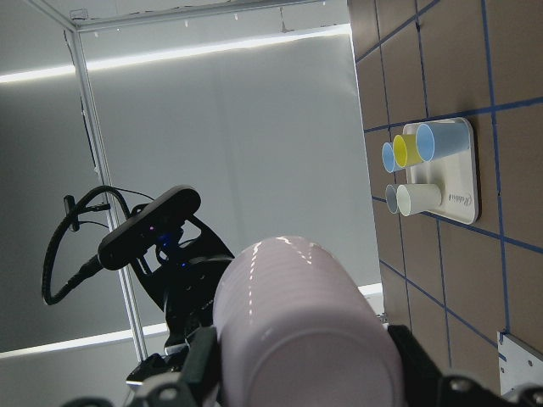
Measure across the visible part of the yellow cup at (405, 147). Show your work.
Actual size ≈ 6.9 cm
Edge pixels: (401, 135), (410, 164)
Apparent size = √((410 - 401)² + (164 - 135)²) = 30 px
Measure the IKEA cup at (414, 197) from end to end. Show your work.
Actual size ≈ 10.0 cm
Edge pixels: (397, 202), (439, 191)
Apparent size = √((439 - 397)² + (202 - 191)²) = 43 px
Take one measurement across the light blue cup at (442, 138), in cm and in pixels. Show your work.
Actual size ≈ 6.4 cm
Edge pixels: (442, 123), (442, 156)
Apparent size = 156 - 123 = 33 px
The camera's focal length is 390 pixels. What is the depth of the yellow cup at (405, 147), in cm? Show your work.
Depth = focal length · actual size / apparent size = 390 · 6.9 / 30 = 89.7 cm
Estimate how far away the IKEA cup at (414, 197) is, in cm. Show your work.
Depth = focal length · actual size / apparent size = 390 · 10.0 / 43 = 90.7 cm
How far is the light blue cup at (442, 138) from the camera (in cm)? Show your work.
Depth = focal length · actual size / apparent size = 390 · 6.4 / 33 = 75.6 cm
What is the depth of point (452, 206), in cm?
88.1
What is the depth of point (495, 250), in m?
0.76
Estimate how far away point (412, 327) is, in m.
1.25
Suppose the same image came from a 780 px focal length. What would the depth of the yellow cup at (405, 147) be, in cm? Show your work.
Depth = focal length · actual size / apparent size = 780 · 6.9 / 30 = 179.4 cm
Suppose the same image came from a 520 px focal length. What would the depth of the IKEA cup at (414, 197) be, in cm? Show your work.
Depth = focal length · actual size / apparent size = 520 · 10.0 / 43 = 120.9 cm
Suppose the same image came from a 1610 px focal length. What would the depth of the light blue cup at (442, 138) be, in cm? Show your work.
Depth = focal length · actual size / apparent size = 1610 · 6.4 / 33 = 312.2 cm
